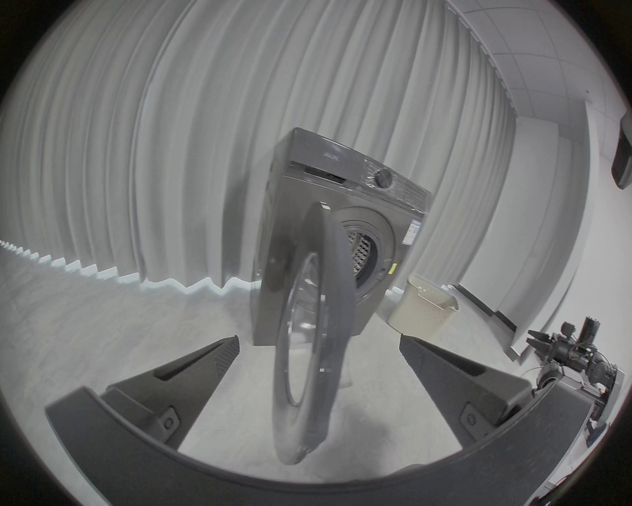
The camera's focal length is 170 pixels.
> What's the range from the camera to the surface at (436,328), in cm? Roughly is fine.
88 cm
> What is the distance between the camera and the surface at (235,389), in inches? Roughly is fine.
20 in
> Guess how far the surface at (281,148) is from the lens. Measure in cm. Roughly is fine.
48 cm
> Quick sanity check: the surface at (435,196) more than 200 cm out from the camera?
No
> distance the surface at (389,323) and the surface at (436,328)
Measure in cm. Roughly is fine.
32 cm
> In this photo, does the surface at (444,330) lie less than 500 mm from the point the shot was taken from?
No
